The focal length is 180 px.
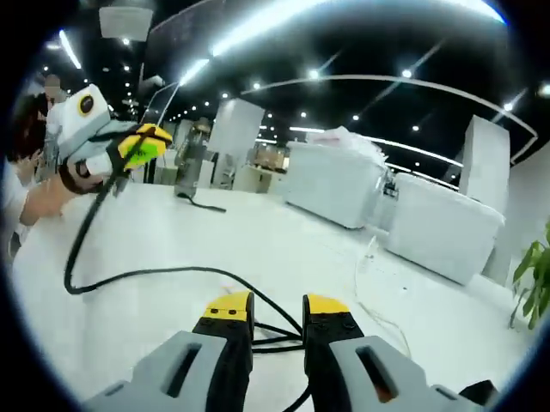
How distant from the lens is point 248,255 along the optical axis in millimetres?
286

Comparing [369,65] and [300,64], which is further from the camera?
[300,64]

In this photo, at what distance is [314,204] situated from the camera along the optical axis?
728 millimetres

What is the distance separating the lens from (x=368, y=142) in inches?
25.31

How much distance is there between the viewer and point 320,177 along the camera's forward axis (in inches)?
27.32

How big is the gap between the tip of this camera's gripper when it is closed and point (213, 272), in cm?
13.4

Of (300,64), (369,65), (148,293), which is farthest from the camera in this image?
(300,64)

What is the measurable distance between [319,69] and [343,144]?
120.45 inches

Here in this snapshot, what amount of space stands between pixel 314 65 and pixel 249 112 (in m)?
2.784

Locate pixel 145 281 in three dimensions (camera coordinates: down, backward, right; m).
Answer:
(0.083, -0.144, -0.151)

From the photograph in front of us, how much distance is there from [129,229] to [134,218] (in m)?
0.053

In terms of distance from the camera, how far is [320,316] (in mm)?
78

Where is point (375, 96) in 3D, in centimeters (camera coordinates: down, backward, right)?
(-222.2, -283.2, 187.4)

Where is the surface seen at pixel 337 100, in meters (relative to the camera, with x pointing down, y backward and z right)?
(-2.469, -3.603, 1.264)

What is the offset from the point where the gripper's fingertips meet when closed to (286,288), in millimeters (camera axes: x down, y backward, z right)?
(53, -95, -7)

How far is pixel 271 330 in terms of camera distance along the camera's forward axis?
14.5cm

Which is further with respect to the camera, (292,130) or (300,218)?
(292,130)

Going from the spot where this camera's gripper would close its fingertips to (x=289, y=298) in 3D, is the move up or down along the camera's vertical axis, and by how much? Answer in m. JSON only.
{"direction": "down", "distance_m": 0.059}

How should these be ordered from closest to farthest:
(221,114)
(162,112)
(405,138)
(162,112)
(405,138)
(221,114)

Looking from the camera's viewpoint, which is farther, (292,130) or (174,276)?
(292,130)

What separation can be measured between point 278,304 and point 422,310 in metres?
0.252

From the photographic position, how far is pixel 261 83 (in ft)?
11.781

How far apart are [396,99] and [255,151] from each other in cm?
339.6

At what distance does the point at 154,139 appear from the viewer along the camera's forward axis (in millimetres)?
124

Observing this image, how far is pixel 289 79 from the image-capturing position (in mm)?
3175

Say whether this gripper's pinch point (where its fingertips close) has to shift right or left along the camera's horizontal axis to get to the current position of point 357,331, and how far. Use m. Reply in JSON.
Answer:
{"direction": "right", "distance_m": 0.022}

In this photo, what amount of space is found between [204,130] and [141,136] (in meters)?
0.385
